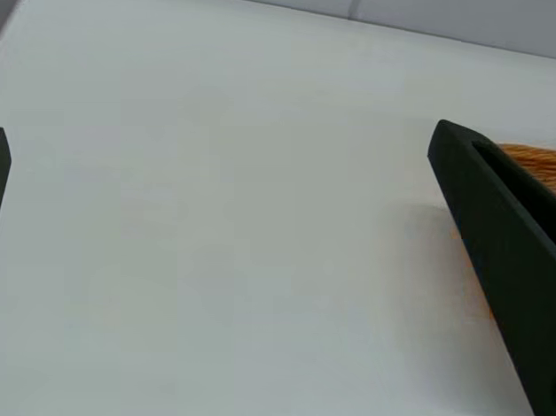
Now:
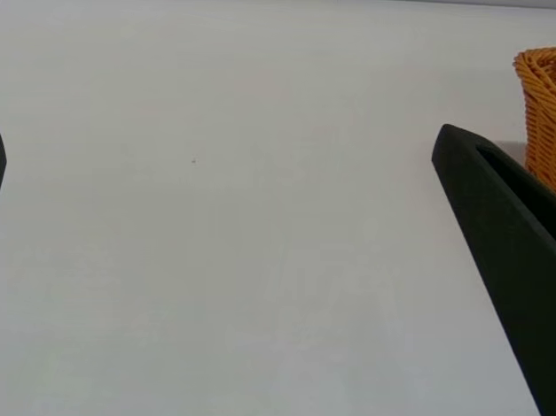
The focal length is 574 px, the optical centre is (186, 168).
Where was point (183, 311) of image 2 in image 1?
[164, 351]
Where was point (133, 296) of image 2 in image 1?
[125, 333]
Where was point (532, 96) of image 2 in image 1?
hidden
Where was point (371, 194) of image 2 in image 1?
[338, 251]
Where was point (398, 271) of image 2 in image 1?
[346, 331]
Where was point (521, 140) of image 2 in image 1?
hidden
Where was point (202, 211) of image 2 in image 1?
[192, 255]
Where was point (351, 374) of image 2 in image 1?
out of view
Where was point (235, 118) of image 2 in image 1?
[233, 156]
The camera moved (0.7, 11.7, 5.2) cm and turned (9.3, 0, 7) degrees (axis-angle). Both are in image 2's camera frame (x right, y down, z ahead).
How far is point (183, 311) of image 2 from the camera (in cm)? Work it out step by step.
Same point in image 1: (164, 351)
Lens distortion: small
With the camera's turn undone = (164, 351) rotated by (-9.3, 0, -7) degrees = (192, 461)
Parallax in y = 461 - 311 = 150 px
Pixels from centre = 461 - 168 = 293 px
Depth = (focal length * move down - pixels from centre * move ahead) / parallax = (574 * 11.7 - 293 * 5.2) / 150 = (6715.8 - 1523.6) / 150 = 5192.2 / 150 = 34.6 cm
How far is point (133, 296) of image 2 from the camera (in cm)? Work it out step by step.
Same point in image 1: (125, 333)
Lens distortion: small
With the camera's turn undone = (125, 333) rotated by (-9.3, 0, -7) degrees = (149, 446)
Parallax in y = 446 - 296 = 150 px
Pixels from centre = 446 - 168 = 278 px
Depth = (focal length * move down - pixels from centre * move ahead) / parallax = (574 * 11.7 - 278 * 5.2) / 150 = (6715.8 - 1445.6) / 150 = 5270.2 / 150 = 35.1 cm
